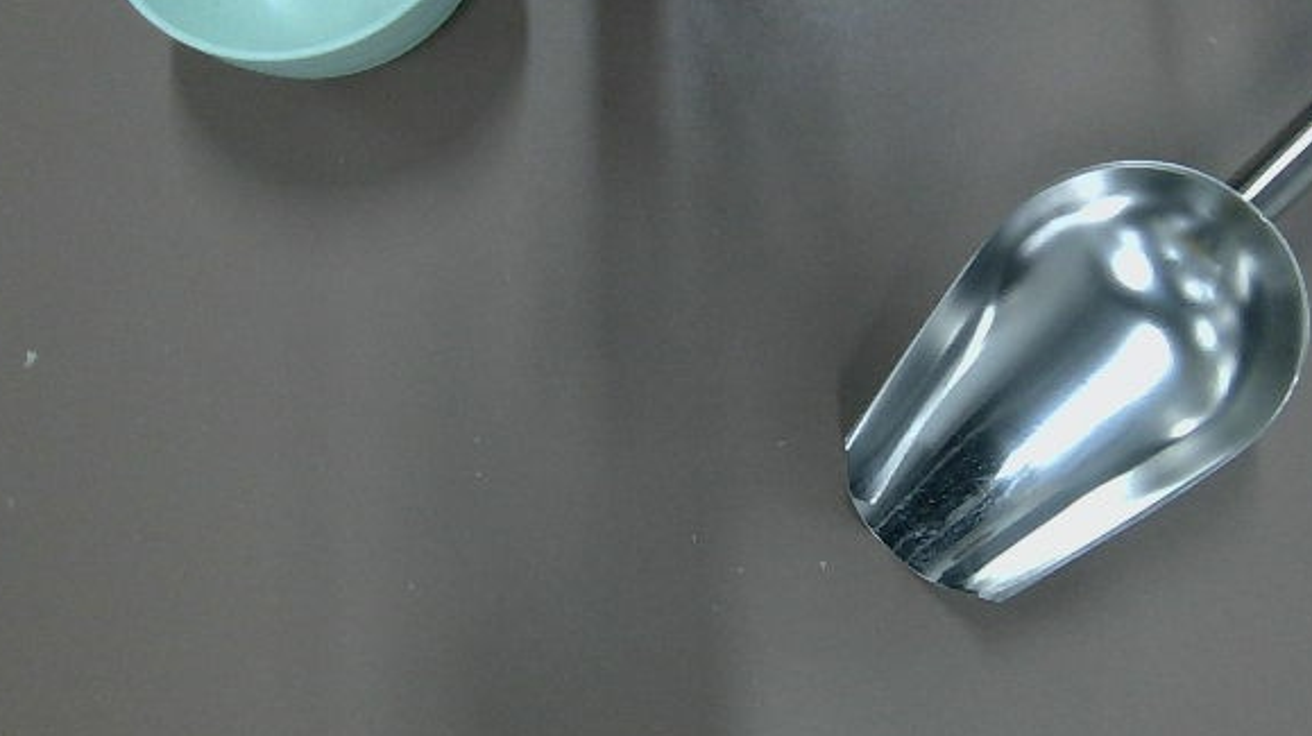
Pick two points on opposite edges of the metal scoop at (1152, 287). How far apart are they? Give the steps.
Physical size ~ 9.6 cm
Edge pixels: (1079, 172), (1253, 443)
Apparent size = sqrt((1253 - 1079)**2 + (443 - 172)**2) = 322 px
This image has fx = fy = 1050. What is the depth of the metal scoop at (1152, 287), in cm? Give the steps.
Depth = focal length * physical size / apparent size = 1050 * 9.6 / 322 = 31.3 cm
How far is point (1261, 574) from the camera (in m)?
0.34
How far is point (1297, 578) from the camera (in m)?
0.34
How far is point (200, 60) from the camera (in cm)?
39.4
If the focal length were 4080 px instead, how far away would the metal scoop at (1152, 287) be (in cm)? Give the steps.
Depth = focal length * physical size / apparent size = 4080 * 9.6 / 322 = 121.6 cm
